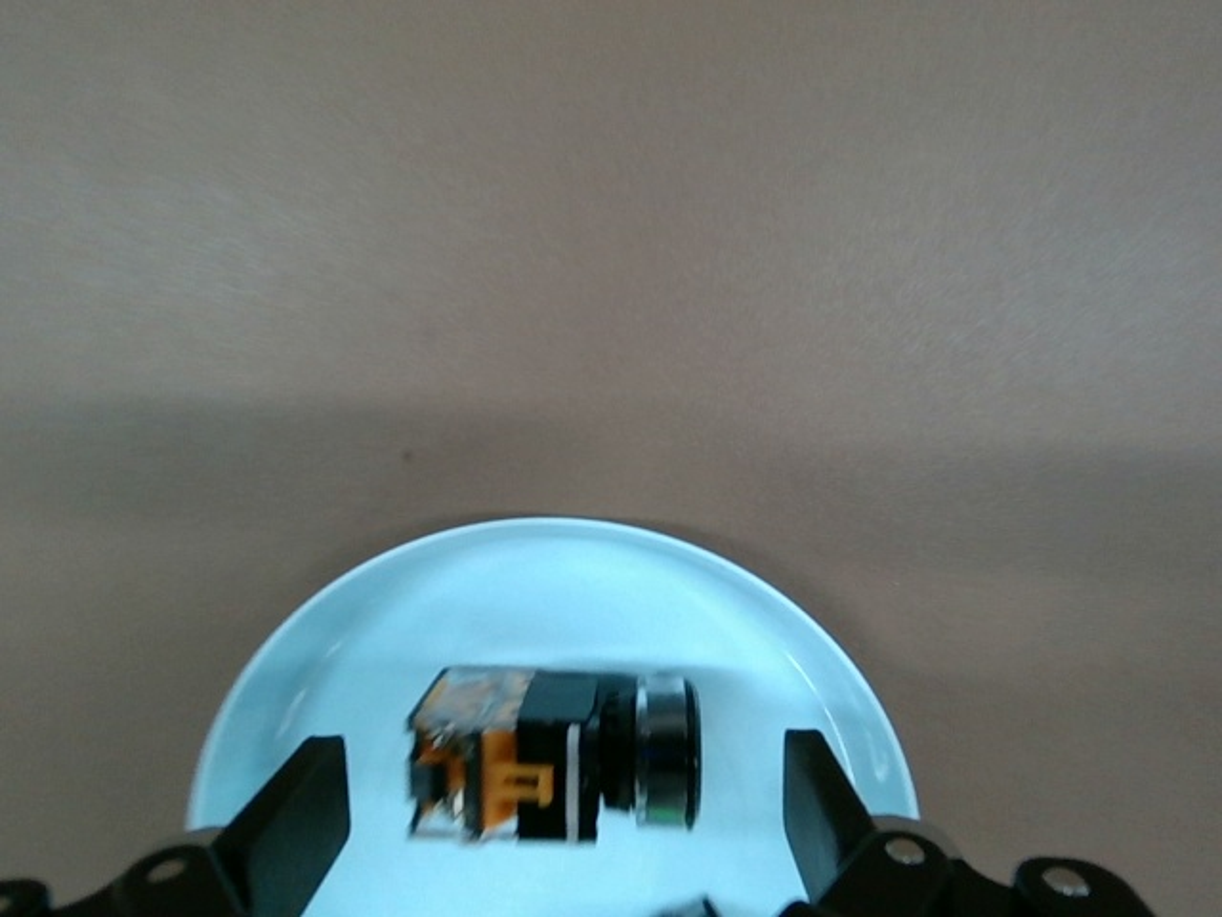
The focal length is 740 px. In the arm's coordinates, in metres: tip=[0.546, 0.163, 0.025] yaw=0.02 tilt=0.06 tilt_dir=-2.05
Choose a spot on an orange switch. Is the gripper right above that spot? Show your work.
Orange switch: pixel (552, 753)
Spot straight below the gripper: (570, 746)
Gap right in the image ≈ -0.004 m
Gap up in the image ≈ -0.001 m
Image right, in the arm's axes = (cos(yaw), sin(yaw)) = (cos(0.02), sin(0.02)) = (1.000, 0.020)
Image up, in the arm's axes = (-sin(yaw), cos(yaw)) = (-0.020, 1.000)
Move = gap right * image right + gap up * image up = -0.004 * (1.000, 0.020) + (-0.001) * (-0.020, 1.000) = (-0.004, -0.001) m
Target = tip + move = (0.546, 0.163) + (-0.004, -0.001) = (0.542, 0.162) m
Length of the move = sqrt((-0.004)^2 + (-0.001)^2) = 0.004 m
Lined up (within 0.02 m)? 0.004 < 0.02, so yes
